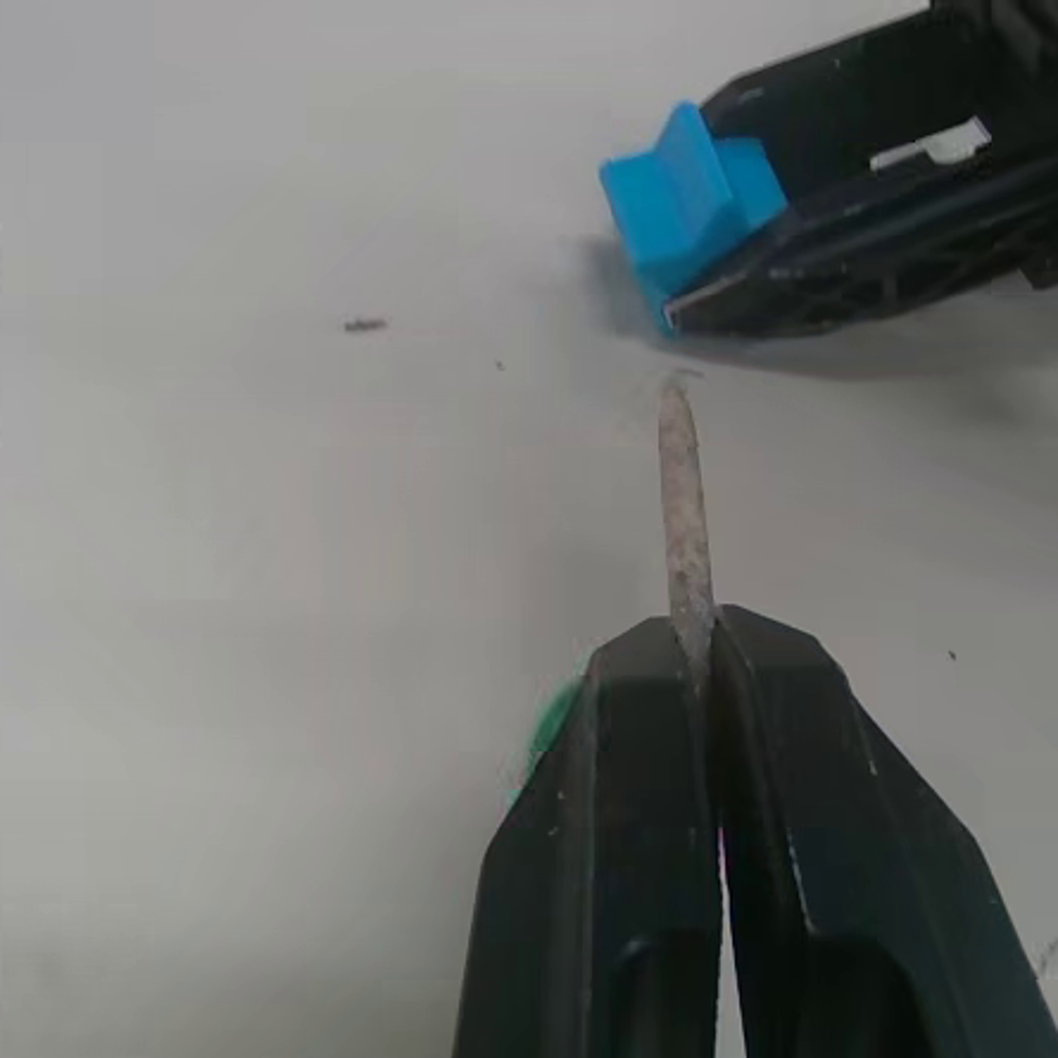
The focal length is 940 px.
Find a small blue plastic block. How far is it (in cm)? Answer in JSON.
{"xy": [688, 198], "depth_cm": 16.9}
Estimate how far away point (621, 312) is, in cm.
18.5
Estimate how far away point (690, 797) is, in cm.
6.5
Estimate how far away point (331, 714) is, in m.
0.13
